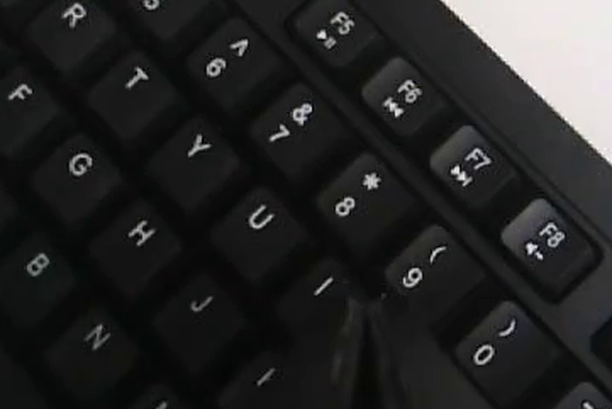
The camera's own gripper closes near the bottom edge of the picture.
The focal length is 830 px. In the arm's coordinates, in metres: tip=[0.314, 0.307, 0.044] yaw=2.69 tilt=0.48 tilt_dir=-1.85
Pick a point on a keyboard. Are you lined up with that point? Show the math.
Keyboard: at (65, 84)
Where the gripper would land: (373, 373)
Gap right in the image: about -0.062 m
Gap up in the image: about 0.054 m
Image right, in the arm's axes = (cos(yaw), sin(yaw)) = (cos(2.69), sin(2.69)) = (-0.900, 0.436)
Image up, in the arm's axes = (-sin(yaw), cos(yaw)) = (-0.436, -0.900)
Move = gap right * image right + gap up * image up = -0.062 * (-0.900, 0.436) + 0.054 * (-0.436, -0.900) = (0.032, -0.076) m
Target = tip + move = (0.314, 0.307) + (0.032, -0.076) = (0.346, 0.231) m
Length of the move = sqrt(0.032^2 + (-0.076)^2) = 0.082 m
Lined up (within 0.02 m)? 0.082 >= 0.02, so no
